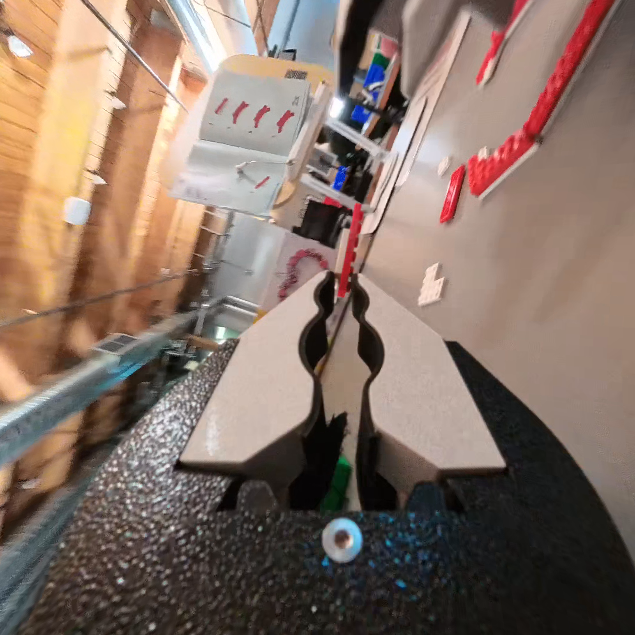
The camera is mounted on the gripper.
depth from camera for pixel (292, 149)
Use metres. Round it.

I'd say 0.53 metres.

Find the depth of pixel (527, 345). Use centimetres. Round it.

I'd estimate 14 centimetres.

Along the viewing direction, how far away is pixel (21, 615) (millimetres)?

The camera is 4295 millimetres from pixel (21, 615).

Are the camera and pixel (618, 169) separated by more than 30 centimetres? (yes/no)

no

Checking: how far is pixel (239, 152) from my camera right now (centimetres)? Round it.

Estimated at 56 centimetres.

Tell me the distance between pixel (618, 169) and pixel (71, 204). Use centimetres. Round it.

~398 centimetres

